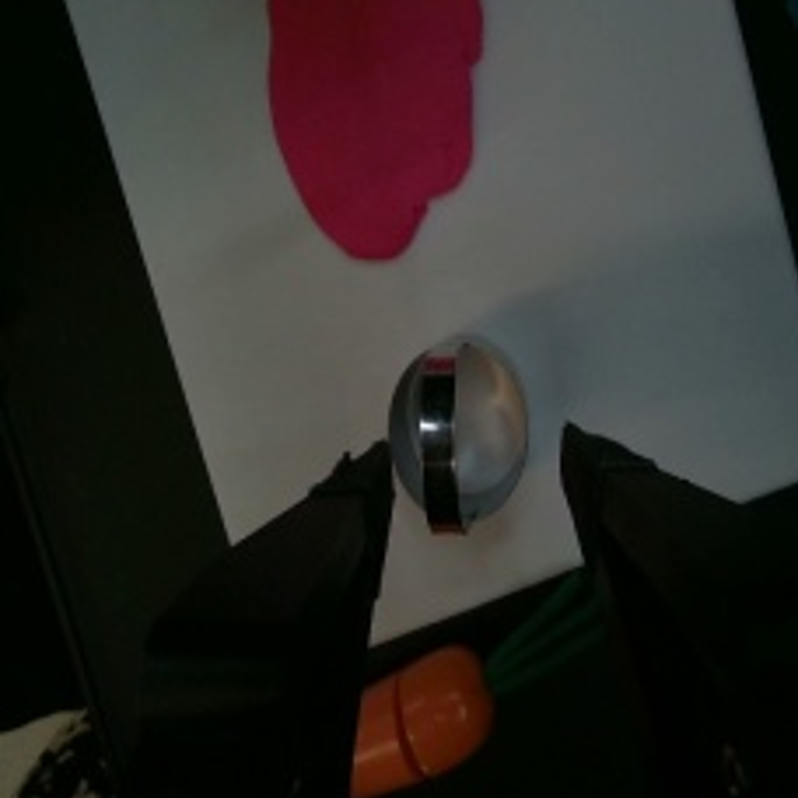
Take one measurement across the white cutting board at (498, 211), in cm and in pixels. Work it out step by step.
Actual size ≈ 28.0 cm
Opposite edges: (161, 313), (761, 132)
Size in the image = sqrt((761 - 161)^2 + (313 - 132)^2) = 627 px
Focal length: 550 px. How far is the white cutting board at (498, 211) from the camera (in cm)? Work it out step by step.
Distance from the camera = focal length * actual size / size in the image = 550 * 28.0 / 627 = 24.6 cm
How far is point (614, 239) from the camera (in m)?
0.236
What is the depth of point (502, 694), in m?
0.260
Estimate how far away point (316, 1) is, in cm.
24.4
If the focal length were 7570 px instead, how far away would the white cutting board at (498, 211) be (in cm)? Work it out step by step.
Distance from the camera = focal length * actual size / size in the image = 7570 * 28.0 / 627 = 338.1 cm
